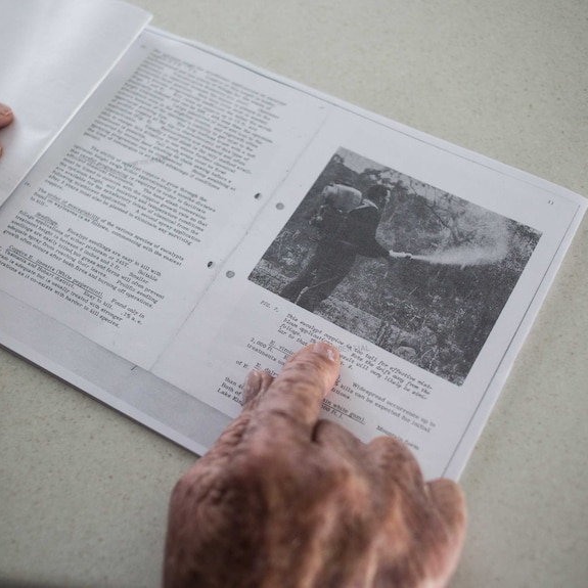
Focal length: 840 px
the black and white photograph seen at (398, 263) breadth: 9 cm
